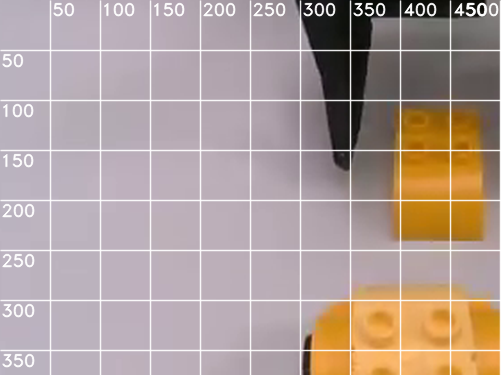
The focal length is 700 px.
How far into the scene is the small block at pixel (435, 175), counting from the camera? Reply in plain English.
The small block at pixel (435, 175) sits about 24.5 centimetres away.
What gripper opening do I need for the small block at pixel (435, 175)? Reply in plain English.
Around 3.1 centimetres across.
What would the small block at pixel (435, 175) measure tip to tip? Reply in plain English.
I'd say 5.0 centimetres.
